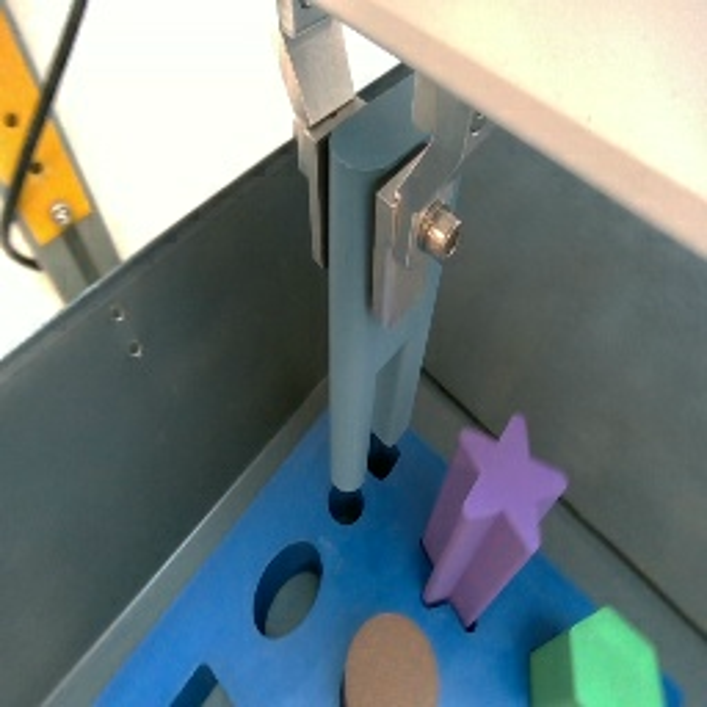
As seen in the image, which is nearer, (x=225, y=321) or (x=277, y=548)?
(x=277, y=548)

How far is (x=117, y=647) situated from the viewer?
0.899 ft

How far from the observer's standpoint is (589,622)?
0.632 feet

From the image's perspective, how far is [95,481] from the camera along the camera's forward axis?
0.807ft

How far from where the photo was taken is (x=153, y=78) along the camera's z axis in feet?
0.84

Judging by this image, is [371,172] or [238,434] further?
[238,434]

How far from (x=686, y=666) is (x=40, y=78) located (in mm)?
450

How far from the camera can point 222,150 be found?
1.015 ft

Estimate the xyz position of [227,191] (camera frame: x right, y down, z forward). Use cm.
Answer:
(-6.9, -7.1, 25.3)

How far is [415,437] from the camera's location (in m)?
0.29

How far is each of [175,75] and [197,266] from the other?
9.2cm

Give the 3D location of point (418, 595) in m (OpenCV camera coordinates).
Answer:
(0.042, 0.104, 0.245)

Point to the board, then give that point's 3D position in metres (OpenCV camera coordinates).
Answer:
(238, 567), at (-0.062, 0.094, 0.250)

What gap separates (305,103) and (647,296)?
264 millimetres

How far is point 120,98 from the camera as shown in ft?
0.81

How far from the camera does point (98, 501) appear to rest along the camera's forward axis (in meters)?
0.25

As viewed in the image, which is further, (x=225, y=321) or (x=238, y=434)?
(x=238, y=434)
